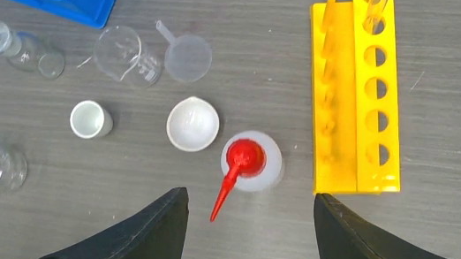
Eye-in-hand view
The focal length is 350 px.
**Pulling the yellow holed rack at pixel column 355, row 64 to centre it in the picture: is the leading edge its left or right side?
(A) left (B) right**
A

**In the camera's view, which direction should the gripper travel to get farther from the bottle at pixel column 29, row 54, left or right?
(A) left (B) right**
B

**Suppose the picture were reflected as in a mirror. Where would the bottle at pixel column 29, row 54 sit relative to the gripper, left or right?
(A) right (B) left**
A

